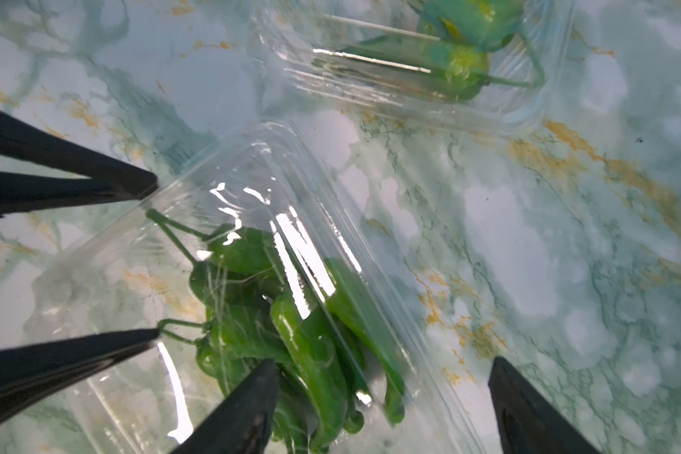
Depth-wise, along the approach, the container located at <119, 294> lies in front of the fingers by 72 millimetres.
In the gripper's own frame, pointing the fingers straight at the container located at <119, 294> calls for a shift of 168 millimetres left and 30 millimetres down.
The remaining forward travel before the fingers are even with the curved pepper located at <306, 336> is 24 millimetres.
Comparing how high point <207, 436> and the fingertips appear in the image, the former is lower.
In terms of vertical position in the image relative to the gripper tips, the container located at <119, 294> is further up.
